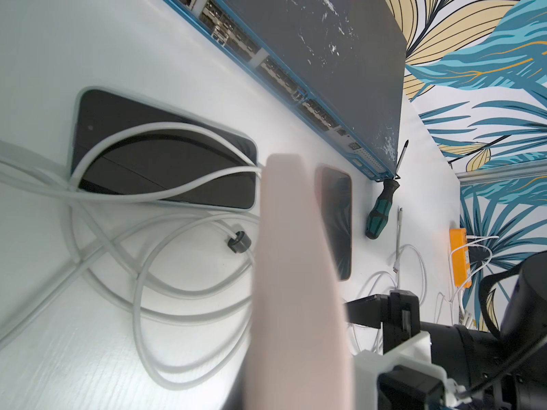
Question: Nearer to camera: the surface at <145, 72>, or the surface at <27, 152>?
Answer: the surface at <27, 152>

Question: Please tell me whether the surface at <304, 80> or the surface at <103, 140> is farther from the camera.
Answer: the surface at <304, 80>

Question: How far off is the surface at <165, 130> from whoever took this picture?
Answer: 19.2cm

